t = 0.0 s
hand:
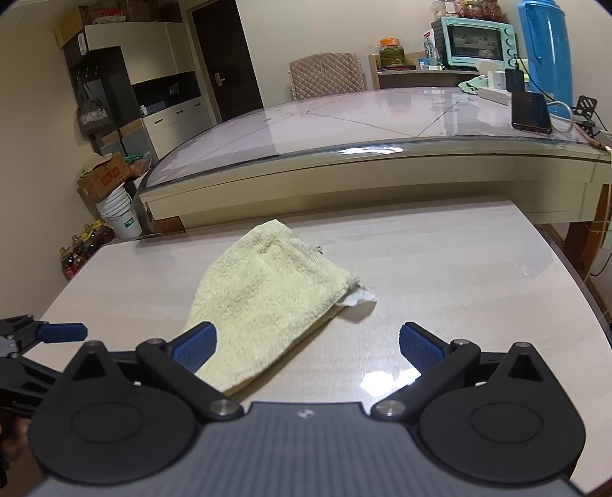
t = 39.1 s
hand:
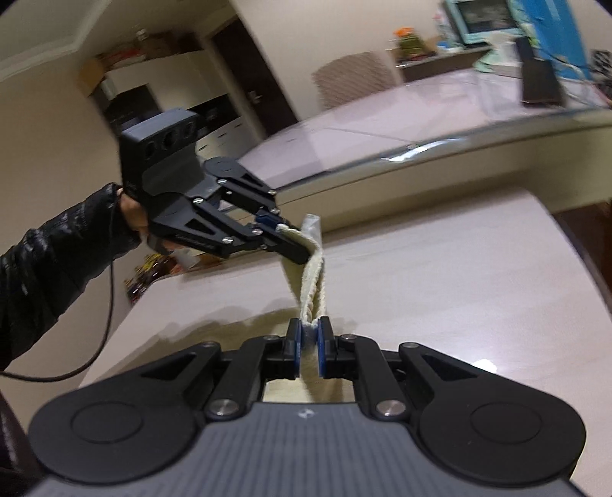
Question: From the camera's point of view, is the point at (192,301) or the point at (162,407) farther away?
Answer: the point at (192,301)

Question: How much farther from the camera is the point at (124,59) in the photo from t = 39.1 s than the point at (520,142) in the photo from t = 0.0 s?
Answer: 140.7 cm

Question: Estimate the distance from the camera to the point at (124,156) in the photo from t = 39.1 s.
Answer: 19.6 cm

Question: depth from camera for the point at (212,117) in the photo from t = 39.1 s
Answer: 300.1 cm

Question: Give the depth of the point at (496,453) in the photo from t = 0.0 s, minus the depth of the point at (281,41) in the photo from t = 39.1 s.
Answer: -138.9 cm

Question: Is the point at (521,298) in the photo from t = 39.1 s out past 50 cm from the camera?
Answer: no

